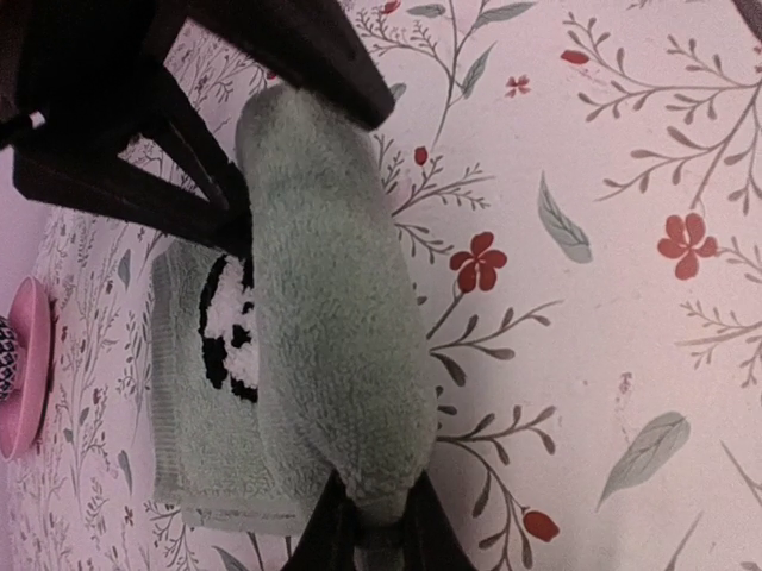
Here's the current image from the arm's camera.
Prompt: How far forward of the tool tip is the black-and-white panda motif, along the tool axis?
Response: 2.2 inches

Prompt: Where do I need to move, side to side and up and down, to be pointing at the black-and-white panda motif?
Response: 2.2 inches to the left; 0.5 inches up

